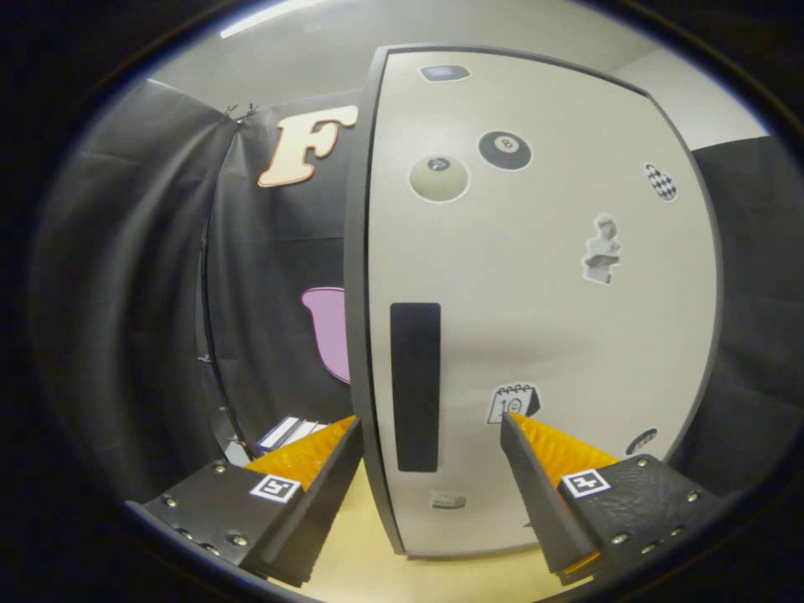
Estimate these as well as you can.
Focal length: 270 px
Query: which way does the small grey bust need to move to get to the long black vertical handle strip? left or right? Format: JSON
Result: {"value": "left"}
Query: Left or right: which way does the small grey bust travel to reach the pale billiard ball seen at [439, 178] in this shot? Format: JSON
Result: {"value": "left"}
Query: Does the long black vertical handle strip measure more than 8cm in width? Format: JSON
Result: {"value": false}
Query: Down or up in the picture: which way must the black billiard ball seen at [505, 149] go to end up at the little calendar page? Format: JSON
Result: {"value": "down"}
